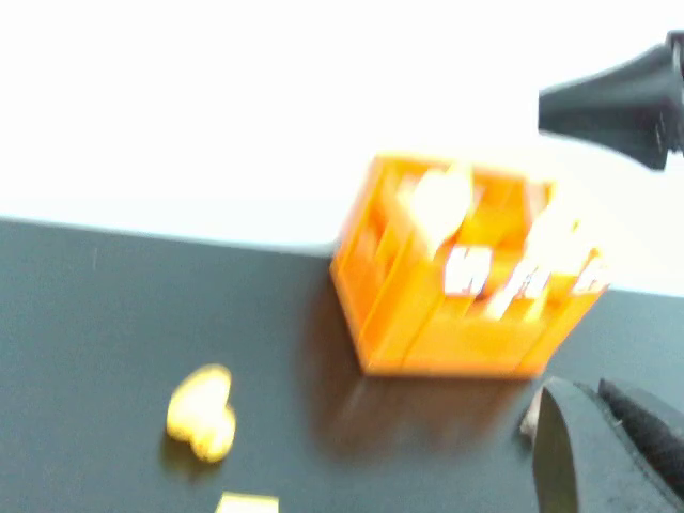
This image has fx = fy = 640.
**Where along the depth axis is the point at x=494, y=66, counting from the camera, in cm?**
59

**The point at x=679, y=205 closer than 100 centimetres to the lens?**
Yes.

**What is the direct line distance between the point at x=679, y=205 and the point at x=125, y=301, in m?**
0.61

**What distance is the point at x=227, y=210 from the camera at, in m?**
0.63

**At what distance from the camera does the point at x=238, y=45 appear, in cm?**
52

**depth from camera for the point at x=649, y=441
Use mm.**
93

